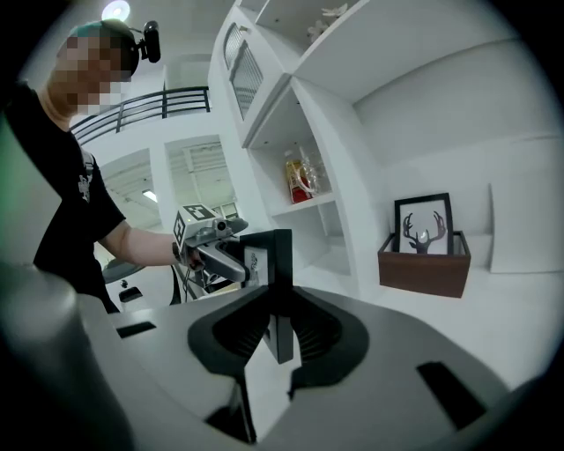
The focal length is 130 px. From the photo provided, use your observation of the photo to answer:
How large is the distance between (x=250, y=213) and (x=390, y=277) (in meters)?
1.28

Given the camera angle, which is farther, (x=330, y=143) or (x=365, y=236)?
(x=365, y=236)

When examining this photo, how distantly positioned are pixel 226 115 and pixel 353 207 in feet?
5.56

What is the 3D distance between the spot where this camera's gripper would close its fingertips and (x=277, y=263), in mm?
20

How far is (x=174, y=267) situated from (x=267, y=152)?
1.13 m

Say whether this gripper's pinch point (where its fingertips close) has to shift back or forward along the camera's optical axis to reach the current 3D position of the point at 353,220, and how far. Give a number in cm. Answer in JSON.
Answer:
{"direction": "forward", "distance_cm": 11.6}

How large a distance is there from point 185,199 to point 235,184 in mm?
2437

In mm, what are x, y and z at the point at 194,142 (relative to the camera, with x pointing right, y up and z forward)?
(-1299, 1183, 1574)

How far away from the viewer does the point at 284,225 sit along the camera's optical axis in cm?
46.1

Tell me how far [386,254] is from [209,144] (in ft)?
8.31

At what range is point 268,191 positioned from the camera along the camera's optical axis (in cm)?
44.4

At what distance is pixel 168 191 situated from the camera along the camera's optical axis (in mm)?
1319

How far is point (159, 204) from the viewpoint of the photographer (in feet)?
4.12

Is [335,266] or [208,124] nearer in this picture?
[335,266]

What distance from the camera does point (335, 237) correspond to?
21.19 inches

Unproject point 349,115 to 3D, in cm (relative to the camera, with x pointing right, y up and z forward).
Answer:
(17.0, 27.1, 26.3)

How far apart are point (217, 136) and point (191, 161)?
3.554ft

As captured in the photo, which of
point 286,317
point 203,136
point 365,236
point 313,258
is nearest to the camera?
point 286,317

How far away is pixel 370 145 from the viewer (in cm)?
30.4

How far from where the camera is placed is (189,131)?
4.709ft

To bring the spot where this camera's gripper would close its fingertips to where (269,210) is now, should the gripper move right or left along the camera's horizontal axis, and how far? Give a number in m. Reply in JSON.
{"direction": "left", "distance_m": 0.038}

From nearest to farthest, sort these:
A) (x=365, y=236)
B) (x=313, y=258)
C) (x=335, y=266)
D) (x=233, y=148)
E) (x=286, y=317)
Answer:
(x=286, y=317) → (x=365, y=236) → (x=335, y=266) → (x=313, y=258) → (x=233, y=148)

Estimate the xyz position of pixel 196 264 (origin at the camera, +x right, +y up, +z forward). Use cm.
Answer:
(-16.0, -7.9, 21.5)

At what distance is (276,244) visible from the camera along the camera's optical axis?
10.4cm

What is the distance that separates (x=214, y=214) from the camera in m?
0.27

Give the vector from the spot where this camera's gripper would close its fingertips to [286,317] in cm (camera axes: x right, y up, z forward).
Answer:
(1.1, -2.9, -0.7)

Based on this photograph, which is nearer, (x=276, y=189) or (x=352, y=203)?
(x=352, y=203)
